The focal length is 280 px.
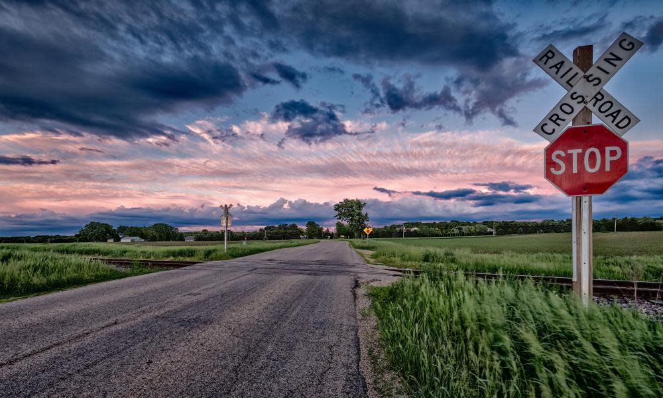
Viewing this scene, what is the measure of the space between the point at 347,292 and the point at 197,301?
3.82 m

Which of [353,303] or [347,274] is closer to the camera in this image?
[353,303]

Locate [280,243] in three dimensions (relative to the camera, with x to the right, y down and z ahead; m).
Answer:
(-9.18, 7.98, 50.47)

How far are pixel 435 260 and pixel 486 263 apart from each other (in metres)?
3.31

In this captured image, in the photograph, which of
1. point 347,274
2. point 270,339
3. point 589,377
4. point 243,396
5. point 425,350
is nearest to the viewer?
point 589,377

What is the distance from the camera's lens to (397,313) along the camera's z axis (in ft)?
15.9

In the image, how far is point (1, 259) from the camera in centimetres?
1153

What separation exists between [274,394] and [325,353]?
1.09 meters

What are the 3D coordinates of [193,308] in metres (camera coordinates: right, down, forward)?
(-2.81, 2.24, 5.70)

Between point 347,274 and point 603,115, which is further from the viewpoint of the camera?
point 347,274

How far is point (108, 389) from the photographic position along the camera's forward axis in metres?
2.79

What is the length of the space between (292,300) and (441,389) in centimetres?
460

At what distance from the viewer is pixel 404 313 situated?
4633 millimetres

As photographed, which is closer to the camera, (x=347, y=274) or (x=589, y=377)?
(x=589, y=377)

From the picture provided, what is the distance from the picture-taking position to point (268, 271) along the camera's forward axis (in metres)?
11.6

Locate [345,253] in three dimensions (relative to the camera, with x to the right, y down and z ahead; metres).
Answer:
(1.28, 5.16, 26.33)

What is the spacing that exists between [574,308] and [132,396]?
4.76 m

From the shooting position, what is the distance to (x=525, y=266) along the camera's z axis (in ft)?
38.7

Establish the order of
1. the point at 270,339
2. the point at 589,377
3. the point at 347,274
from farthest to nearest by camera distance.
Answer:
the point at 347,274
the point at 270,339
the point at 589,377

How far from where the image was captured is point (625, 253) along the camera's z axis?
21.3m

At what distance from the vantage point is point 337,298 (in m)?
7.01

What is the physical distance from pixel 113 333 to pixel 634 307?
716 cm

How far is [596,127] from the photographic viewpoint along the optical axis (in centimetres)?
350
